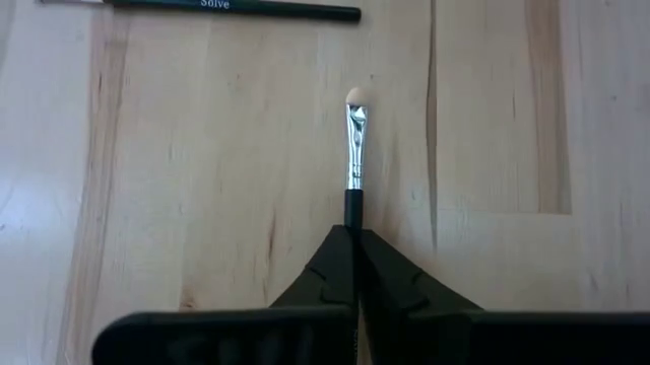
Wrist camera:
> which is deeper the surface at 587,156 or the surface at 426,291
The surface at 587,156 is further.
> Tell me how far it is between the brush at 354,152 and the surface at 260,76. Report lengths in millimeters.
Approximately 46 millimeters.
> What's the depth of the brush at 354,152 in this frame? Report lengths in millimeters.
I'd say 114 millimeters.
